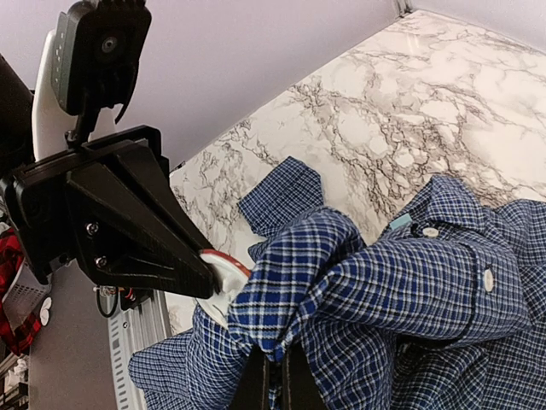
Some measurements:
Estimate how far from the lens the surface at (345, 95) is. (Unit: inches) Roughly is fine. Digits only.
17
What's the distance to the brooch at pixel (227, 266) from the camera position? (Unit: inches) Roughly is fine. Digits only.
4
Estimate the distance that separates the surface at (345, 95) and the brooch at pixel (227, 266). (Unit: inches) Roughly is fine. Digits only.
16
